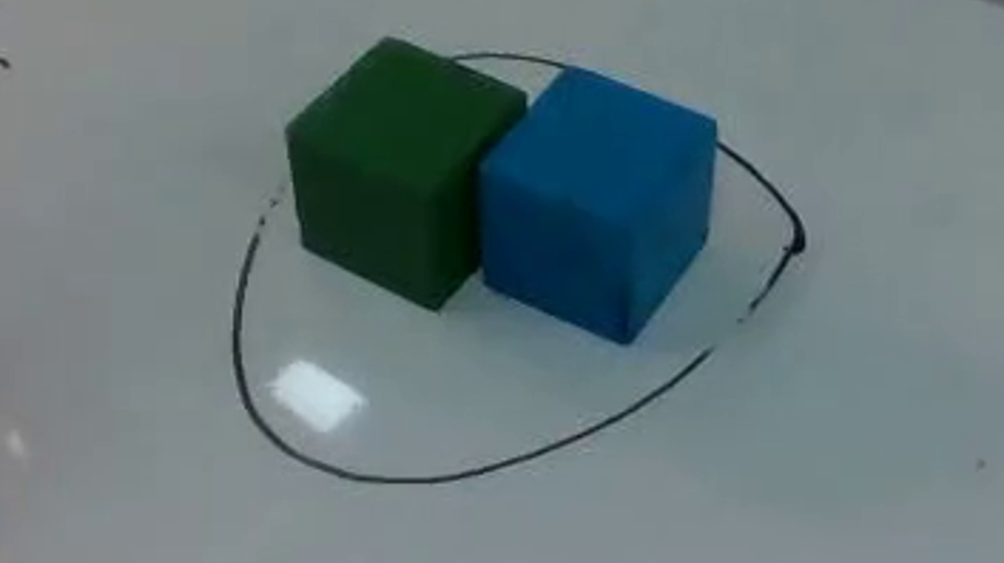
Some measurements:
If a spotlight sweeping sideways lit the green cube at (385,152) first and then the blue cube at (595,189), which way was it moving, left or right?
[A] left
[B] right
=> B
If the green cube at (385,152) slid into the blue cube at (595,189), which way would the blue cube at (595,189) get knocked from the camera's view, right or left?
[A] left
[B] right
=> B
